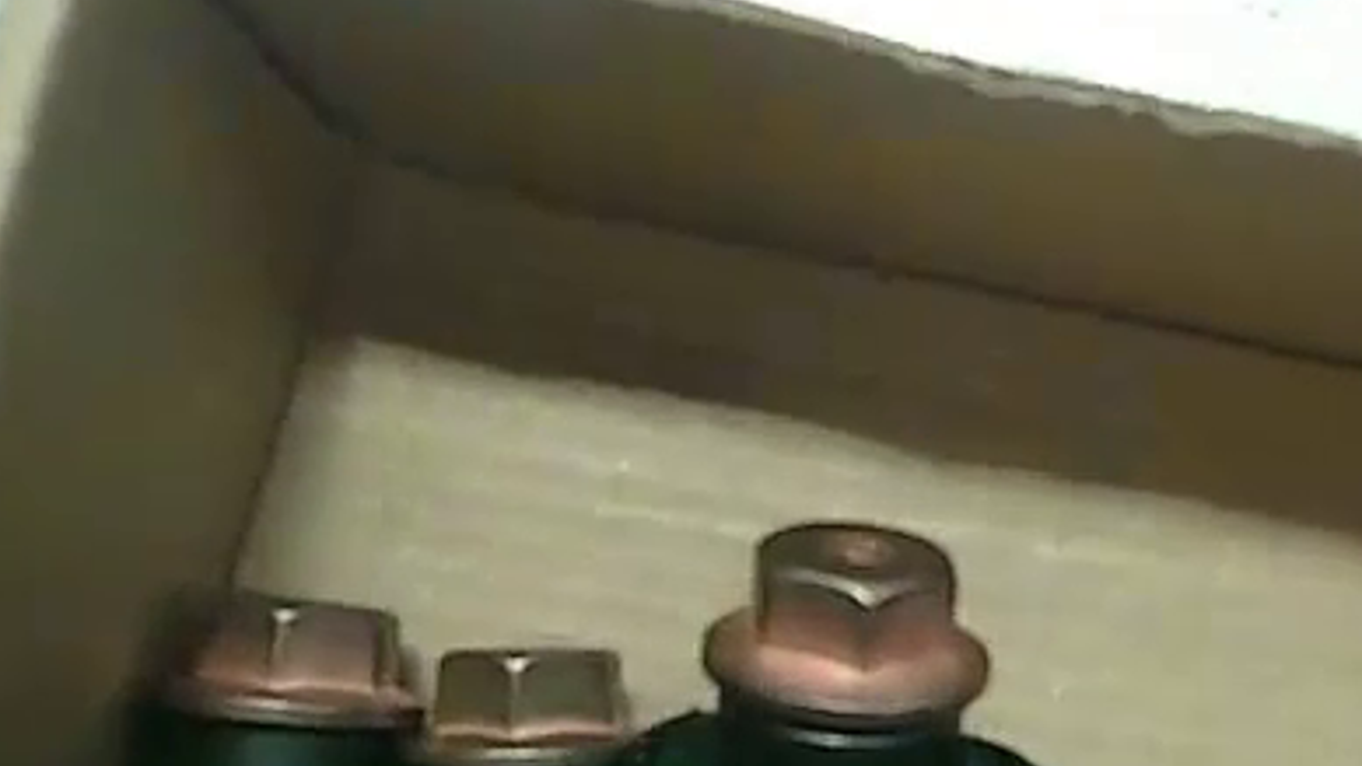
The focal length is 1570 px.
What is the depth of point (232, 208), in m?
0.13
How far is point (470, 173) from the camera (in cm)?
14.9
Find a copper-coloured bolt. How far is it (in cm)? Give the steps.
Location: (849, 634)
Opposite edges: (756, 602), (982, 648)
Apparent size = sqrt((982 - 756)^2 + (648 - 602)^2) = 231 px
True size ≈ 1.8 cm
Depth = focal length * true size / apparent size = 1570 * 1.8 / 231 = 12.2 cm
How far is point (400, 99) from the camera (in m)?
0.13
